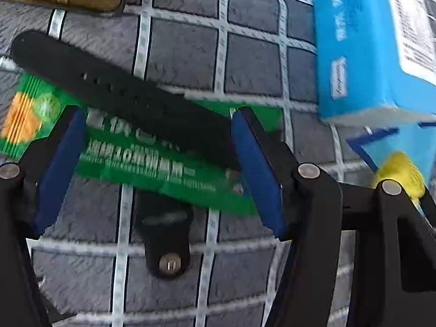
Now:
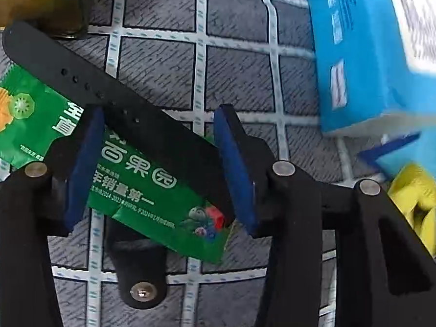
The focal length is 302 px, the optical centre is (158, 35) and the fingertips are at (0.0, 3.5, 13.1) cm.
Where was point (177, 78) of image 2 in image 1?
[201, 59]
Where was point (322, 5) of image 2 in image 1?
[326, 5]
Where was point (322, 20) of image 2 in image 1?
[325, 18]
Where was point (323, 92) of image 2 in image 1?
[322, 83]
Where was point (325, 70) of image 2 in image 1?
[325, 63]
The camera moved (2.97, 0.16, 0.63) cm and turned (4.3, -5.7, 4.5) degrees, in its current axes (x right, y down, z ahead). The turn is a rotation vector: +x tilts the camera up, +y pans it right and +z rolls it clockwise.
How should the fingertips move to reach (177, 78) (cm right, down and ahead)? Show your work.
Match in image 1: (201, 59)
Lens distortion: small
With the camera's turn undone = (201, 59) rotated by (-4.3, 5.7, -4.5) degrees = (235, 78)
Disparity in x = 235 − 177 = 58 px
Pixels from centre = 235 − 158 = 77 px
Depth = (focal length × move right − pixels from centre × move ahead) ÷ disparity = (302 × 2.97 − 77 × 0.63) ÷ 58 = (896.94 − 48.51) ÷ 58 = 848.43 ÷ 58 = 14.6 cm
Right of the camera = (x − centre x) × depth ÷ focal length = (177 − 158) × 14.6 ÷ 302 = 0.9 cm
Down from the camera = (y − centre y) × depth ÷ focal length = (78 − 35) × 14.6 ÷ 302 = 2.1 cm
Offset = (right, down, depth) − fingertips = (0.9, 2.1, 14.6) − (0.0, 3.5, 13.1) = (0.9, -1.4, 1.5) cm
Is that point where the fingertips would close? no
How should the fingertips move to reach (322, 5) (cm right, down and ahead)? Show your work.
Match in image 1: (326, 5)
Lens distortion: too large to triangulate
Estimated depth ≈ 16.0 cm
Right of the camera ≈ 9.7 cm
Down from the camera ≈ -1.8 cm
Offset = (right, down, depth) − fingertips = (9.7, -1.8, 16.0) − (0.0, 3.5, 13.1) = (9.7, -5.3, 2.9) cm
Is that point where the fingertips would close? no
